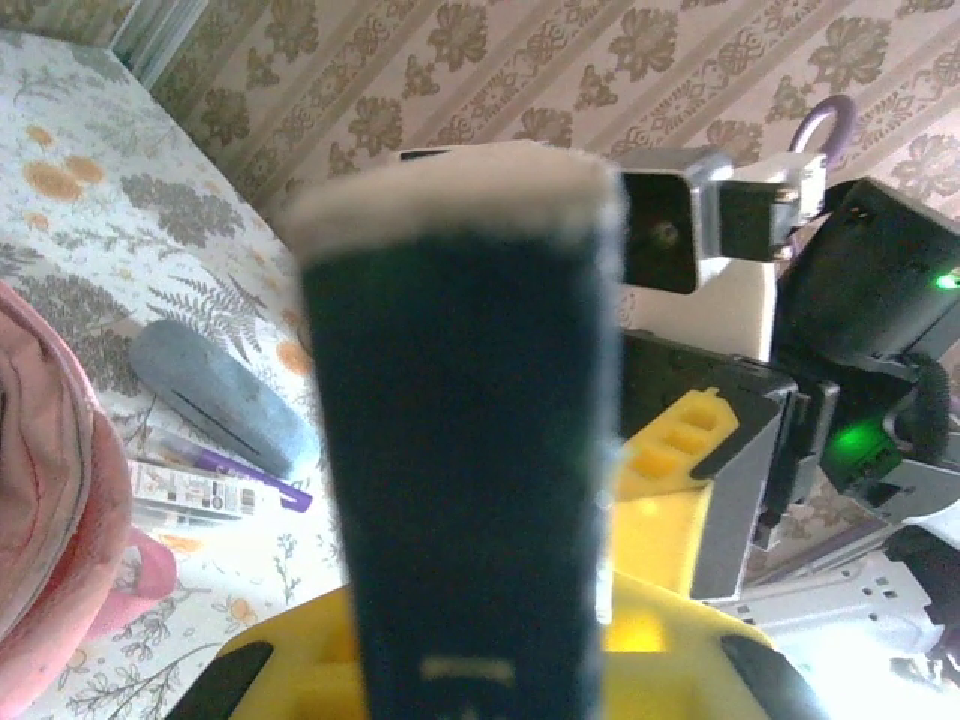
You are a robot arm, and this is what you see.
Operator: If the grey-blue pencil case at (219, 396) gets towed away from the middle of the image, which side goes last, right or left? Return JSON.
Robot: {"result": "right"}
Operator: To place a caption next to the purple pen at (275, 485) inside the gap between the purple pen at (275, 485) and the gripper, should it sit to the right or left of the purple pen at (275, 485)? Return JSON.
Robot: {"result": "right"}
